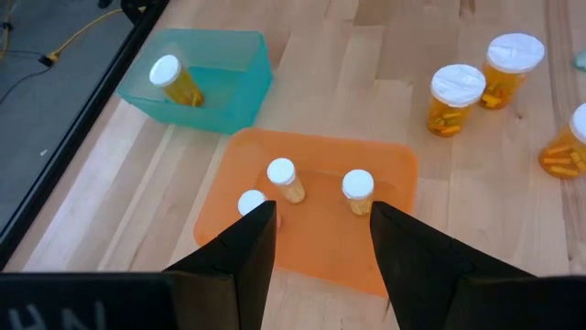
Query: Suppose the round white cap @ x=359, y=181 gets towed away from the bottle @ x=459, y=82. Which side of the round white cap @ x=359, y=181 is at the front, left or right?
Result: left
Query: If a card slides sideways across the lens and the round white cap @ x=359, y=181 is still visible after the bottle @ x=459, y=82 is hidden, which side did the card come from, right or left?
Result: right
